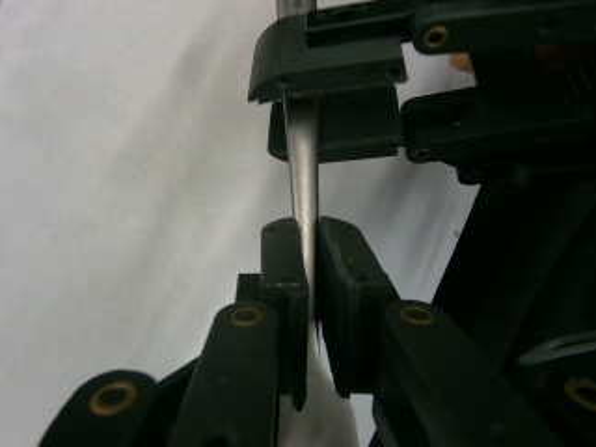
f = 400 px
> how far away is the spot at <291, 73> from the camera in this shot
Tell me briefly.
Looks like 3.3 inches.
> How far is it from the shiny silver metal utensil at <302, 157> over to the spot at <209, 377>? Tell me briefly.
Somewhere around 2.3 inches.
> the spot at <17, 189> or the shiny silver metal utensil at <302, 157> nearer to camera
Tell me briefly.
Going with the shiny silver metal utensil at <302, 157>.
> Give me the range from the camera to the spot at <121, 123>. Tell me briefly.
About 6.6 inches.
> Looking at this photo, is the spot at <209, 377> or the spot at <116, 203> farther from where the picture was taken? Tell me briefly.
The spot at <116, 203> is deeper.
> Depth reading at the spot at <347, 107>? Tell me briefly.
It's 4.2 inches away.
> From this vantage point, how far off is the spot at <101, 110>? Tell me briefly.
The spot at <101, 110> sits about 6.5 inches away.
